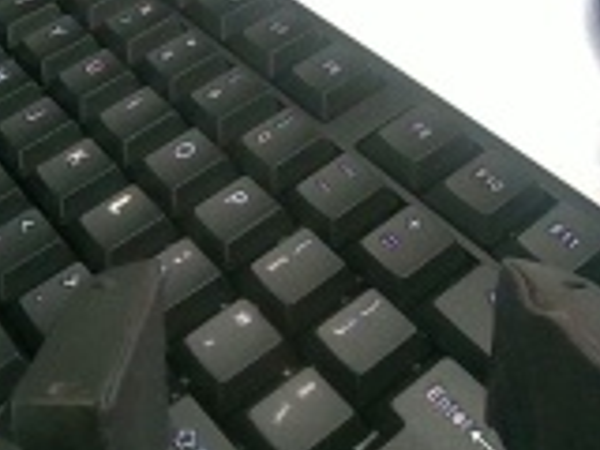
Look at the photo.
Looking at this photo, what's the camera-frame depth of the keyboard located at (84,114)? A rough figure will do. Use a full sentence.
The keyboard located at (84,114) has a depth from the camera of 7 inches.
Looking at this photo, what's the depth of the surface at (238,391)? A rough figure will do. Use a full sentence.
The surface at (238,391) has a depth from the camera of 5 inches.
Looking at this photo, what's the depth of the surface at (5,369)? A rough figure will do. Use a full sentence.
The surface at (5,369) has a depth from the camera of 6 inches.
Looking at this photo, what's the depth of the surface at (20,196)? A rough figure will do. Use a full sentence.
The surface at (20,196) has a depth from the camera of 7 inches.
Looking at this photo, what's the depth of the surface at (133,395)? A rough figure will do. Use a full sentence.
The surface at (133,395) has a depth from the camera of 3 inches.
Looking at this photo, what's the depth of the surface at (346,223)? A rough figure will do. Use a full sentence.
The surface at (346,223) has a depth from the camera of 6 inches.
